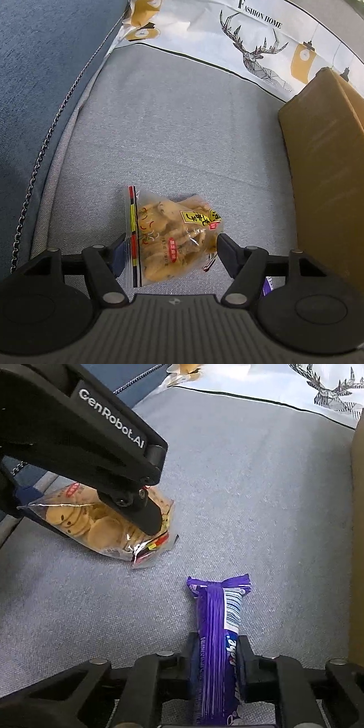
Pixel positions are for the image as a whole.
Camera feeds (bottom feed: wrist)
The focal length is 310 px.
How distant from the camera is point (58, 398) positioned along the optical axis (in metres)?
0.08

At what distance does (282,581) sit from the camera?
197mm

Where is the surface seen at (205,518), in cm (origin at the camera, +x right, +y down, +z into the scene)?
(1.8, -2.1, 23.8)

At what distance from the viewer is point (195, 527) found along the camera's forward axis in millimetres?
232

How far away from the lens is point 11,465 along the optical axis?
0.24 m

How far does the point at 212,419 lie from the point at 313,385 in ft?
0.78

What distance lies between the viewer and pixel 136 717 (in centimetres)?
6.0

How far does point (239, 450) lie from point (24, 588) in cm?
23.5

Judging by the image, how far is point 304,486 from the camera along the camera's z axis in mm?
262

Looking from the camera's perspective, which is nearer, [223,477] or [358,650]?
[358,650]

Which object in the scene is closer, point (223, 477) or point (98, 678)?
point (98, 678)

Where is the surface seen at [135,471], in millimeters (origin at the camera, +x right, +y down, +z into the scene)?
(-19, -31, 123)

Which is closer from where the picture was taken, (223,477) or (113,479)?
(113,479)

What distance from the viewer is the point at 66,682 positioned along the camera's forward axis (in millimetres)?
78

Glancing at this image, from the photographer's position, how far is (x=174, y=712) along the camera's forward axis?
0.447 ft

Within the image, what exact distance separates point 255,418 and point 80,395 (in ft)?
1.01

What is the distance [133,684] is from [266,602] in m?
0.13
